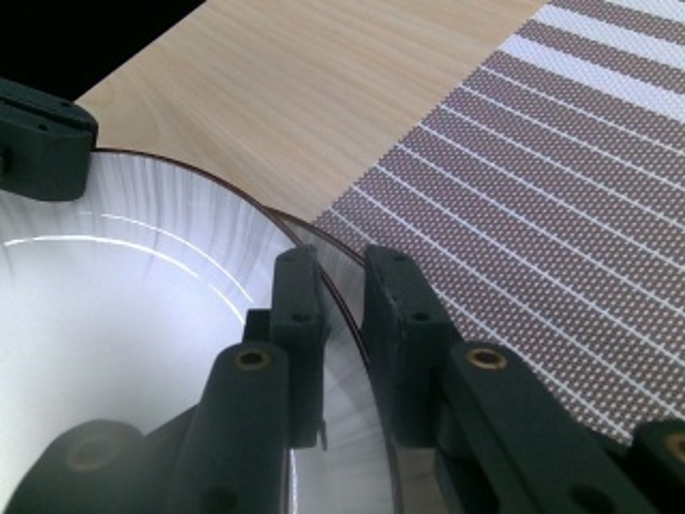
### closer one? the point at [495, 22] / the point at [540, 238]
The point at [540, 238]

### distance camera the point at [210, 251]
13.7 centimeters

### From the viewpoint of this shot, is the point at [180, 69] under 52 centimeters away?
Yep

